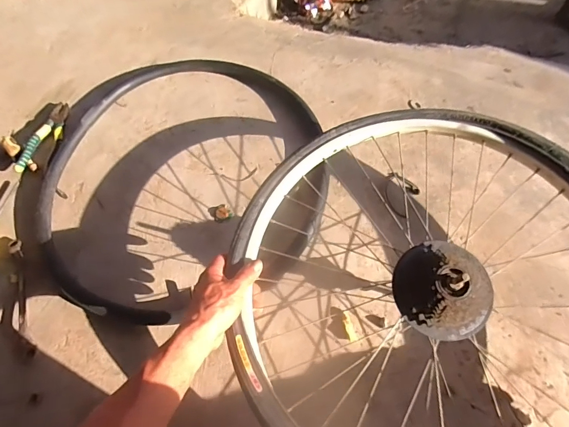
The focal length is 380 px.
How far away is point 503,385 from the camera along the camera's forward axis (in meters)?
0.561

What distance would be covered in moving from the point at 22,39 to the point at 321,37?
81.9 cm

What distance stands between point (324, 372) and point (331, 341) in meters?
0.048

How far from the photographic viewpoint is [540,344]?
1.914 ft

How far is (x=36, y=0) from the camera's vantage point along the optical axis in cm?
112.9

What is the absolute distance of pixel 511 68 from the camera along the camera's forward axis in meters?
0.903

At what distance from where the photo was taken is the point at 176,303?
2.088ft

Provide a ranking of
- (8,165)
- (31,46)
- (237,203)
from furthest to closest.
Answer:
(31,46) → (8,165) → (237,203)

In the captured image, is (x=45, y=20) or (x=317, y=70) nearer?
(x=317, y=70)

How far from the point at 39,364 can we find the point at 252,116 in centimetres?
60.3

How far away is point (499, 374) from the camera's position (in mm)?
565

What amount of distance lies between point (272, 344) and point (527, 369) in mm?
387

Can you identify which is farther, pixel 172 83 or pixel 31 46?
pixel 31 46

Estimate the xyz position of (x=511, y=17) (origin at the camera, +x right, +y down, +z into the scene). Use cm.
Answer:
(78.4, -67.7, 130.6)

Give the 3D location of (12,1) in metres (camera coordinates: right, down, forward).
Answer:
(-0.807, -0.629, 1.125)

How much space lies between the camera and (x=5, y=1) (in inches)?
44.60

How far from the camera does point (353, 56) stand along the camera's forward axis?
37.05 inches

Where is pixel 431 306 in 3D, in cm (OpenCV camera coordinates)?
(18.7, 11.9, 48.1)

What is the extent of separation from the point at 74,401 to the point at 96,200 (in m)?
0.371

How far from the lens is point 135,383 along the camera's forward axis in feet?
1.249

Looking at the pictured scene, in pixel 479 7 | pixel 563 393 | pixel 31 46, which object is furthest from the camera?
pixel 479 7

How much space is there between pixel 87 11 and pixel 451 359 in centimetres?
124.9

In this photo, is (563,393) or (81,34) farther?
(81,34)
